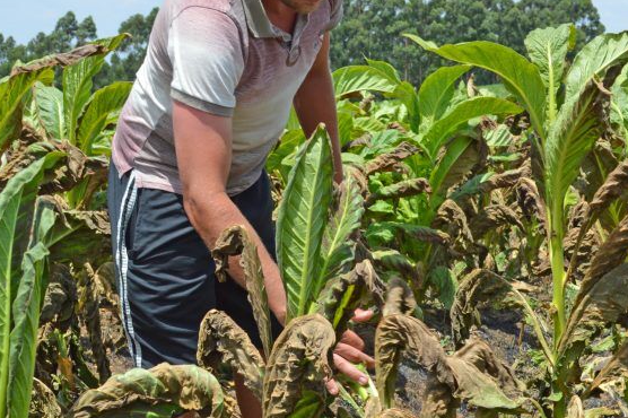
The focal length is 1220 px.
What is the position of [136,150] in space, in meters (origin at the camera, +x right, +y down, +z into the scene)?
(-0.48, -0.16, 3.35)

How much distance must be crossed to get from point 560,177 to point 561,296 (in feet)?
1.36

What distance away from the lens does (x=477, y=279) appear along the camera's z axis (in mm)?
4361

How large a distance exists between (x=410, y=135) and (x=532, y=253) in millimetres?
1235

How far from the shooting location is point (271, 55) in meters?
3.16

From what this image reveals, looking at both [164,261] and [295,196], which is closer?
[295,196]

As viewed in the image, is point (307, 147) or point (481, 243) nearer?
point (307, 147)

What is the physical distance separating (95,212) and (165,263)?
0.41 metres

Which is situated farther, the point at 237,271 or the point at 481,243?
the point at 481,243

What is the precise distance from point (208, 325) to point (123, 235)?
845 millimetres

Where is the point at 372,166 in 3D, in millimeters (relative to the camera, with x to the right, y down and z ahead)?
(268, -195, 5610)

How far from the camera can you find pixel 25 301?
6.95 feet

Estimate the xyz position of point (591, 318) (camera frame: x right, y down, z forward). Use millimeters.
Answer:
(919, 362, 3993)

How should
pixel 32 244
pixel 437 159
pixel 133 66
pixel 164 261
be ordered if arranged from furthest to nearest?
pixel 133 66, pixel 437 159, pixel 164 261, pixel 32 244

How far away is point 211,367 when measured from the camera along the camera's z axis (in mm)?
2719

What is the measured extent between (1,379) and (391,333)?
0.97 meters

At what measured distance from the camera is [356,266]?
2663mm

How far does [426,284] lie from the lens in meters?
6.46

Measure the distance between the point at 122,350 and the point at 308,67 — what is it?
2468 millimetres

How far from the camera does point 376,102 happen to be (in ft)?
26.8

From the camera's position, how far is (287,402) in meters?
2.50

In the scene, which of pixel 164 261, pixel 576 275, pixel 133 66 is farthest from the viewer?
pixel 133 66

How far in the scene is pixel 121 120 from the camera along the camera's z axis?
347 cm
